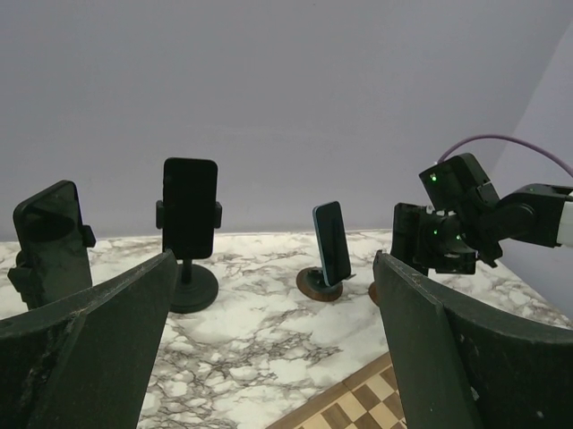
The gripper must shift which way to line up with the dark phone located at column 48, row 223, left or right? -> left
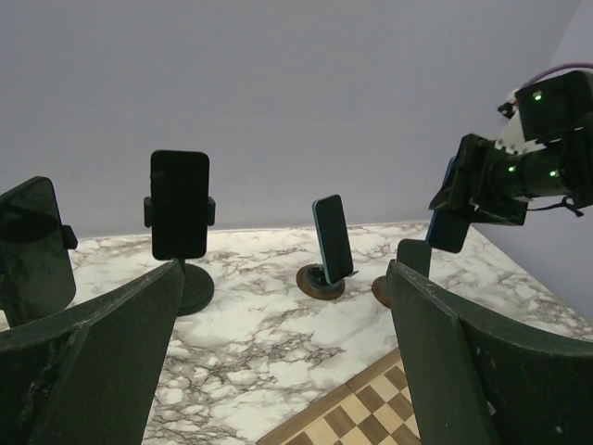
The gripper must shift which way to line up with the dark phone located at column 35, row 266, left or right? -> left
